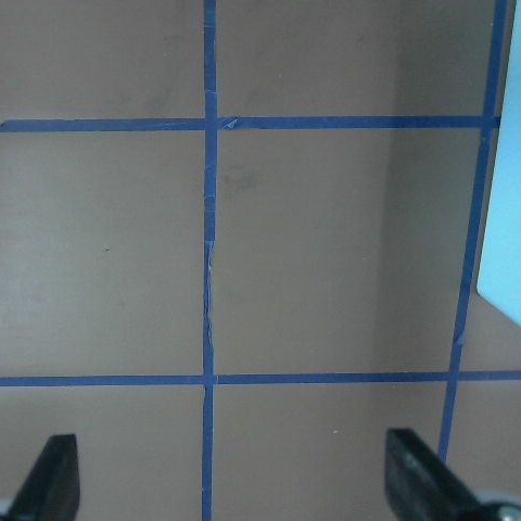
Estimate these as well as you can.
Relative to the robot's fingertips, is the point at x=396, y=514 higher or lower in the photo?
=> lower
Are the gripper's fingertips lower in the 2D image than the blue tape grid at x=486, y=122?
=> yes
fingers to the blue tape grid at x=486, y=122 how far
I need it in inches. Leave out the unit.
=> 15.9
